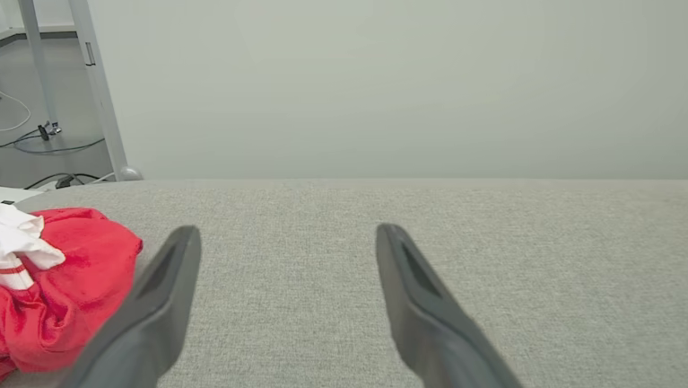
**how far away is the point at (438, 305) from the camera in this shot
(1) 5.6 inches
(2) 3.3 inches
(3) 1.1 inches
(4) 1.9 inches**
(2) 3.3 inches

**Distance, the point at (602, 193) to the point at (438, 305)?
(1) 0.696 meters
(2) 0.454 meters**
(2) 0.454 meters

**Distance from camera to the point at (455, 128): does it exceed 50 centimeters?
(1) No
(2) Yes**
(2) Yes

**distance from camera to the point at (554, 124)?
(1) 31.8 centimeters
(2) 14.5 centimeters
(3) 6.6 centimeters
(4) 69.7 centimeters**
(4) 69.7 centimeters

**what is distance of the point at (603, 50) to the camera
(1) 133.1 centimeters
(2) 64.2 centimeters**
(2) 64.2 centimeters

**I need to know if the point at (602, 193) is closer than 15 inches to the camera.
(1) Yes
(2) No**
(2) No

